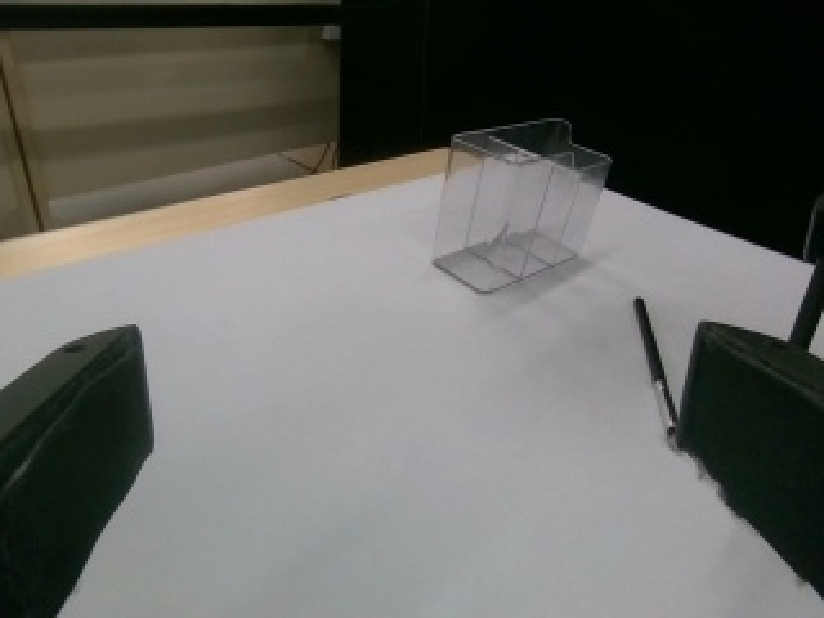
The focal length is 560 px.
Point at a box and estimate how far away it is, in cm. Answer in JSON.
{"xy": [518, 204], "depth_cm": 37.3}
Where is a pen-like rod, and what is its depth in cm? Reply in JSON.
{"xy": [655, 364], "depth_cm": 34.8}
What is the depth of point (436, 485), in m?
0.263
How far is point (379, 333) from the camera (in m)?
0.357
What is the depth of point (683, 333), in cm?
38.9
